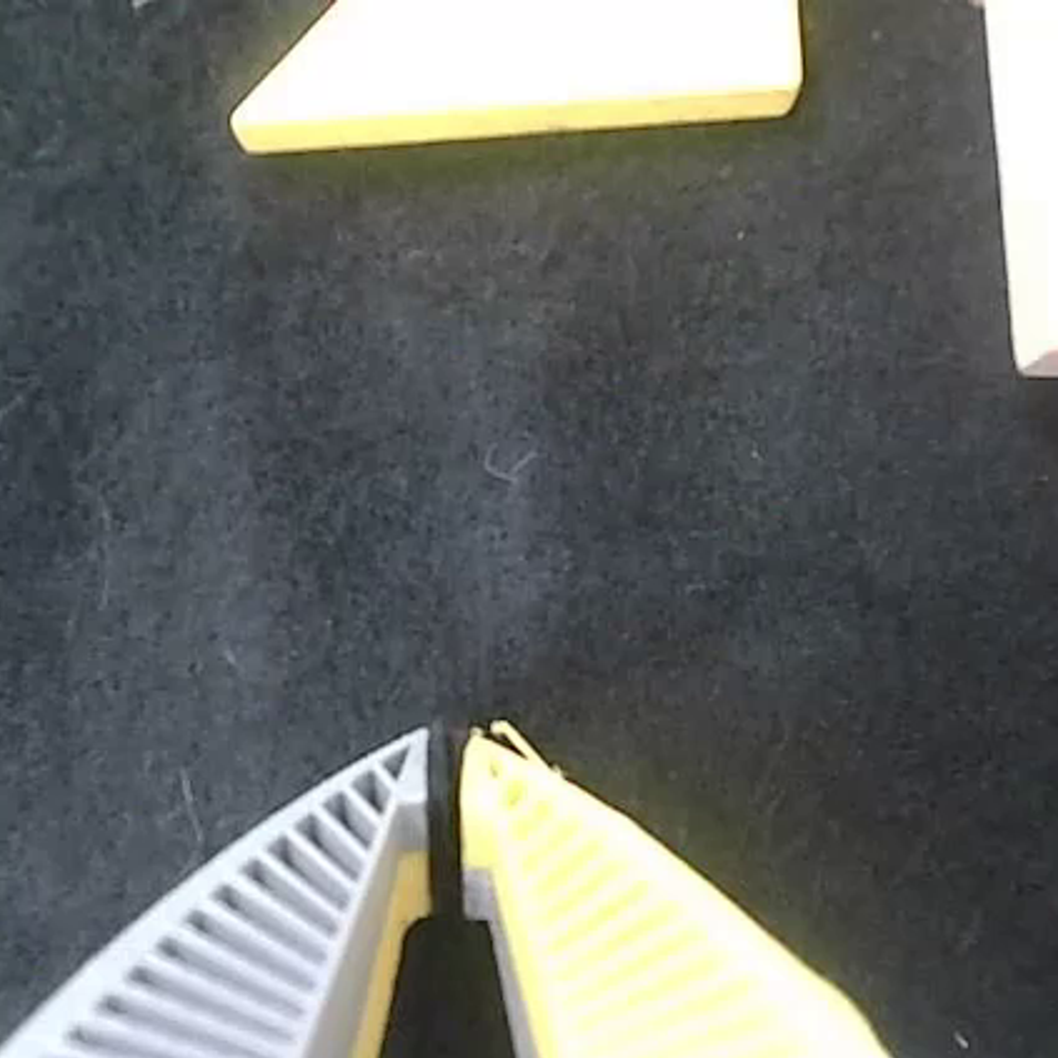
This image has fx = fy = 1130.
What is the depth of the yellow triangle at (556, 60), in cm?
13.3
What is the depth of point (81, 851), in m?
0.130
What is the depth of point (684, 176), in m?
0.137
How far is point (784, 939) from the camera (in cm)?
12.3
